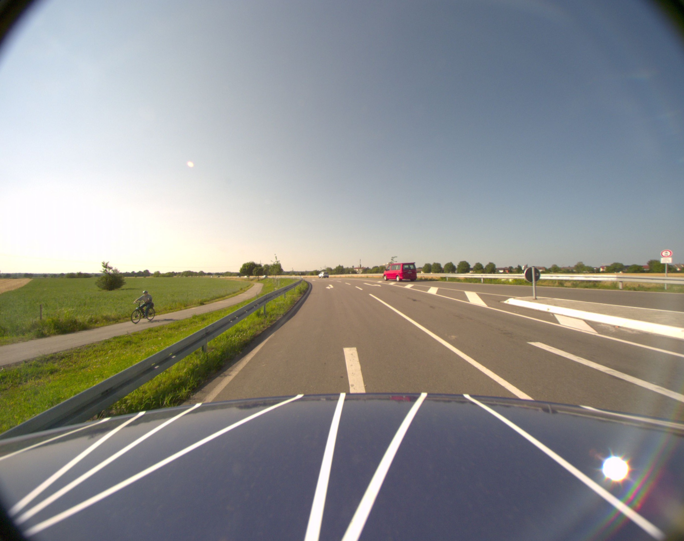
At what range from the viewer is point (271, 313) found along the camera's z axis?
9.36 meters

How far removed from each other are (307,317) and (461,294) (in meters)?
9.21

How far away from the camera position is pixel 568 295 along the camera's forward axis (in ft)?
37.5

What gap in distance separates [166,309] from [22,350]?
11164mm

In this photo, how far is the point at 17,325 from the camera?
34.3ft

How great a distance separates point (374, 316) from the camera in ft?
27.7

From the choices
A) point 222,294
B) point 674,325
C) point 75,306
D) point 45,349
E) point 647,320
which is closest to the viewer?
point 674,325

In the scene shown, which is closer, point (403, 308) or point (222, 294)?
point (403, 308)

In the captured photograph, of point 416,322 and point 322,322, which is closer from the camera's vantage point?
point 416,322

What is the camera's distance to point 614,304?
8861 mm

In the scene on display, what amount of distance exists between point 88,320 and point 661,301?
83.7ft

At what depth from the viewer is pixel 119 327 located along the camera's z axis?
12.2 m

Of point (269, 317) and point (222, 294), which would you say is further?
point (222, 294)

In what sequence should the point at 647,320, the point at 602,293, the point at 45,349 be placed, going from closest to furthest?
the point at 647,320 → the point at 45,349 → the point at 602,293

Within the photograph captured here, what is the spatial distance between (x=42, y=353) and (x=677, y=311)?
64.7 feet

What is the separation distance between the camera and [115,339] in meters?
9.32

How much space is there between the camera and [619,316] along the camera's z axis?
645 centimetres

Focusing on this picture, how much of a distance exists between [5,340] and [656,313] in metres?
22.8

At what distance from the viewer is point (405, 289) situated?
56.9ft

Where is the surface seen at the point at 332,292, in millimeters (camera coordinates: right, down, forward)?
(-791, 1372, 16798)

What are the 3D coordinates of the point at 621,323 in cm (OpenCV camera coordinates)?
(675, 122, 582)

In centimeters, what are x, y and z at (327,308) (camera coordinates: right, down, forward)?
(-69, 155, 1055)

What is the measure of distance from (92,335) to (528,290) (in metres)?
22.2
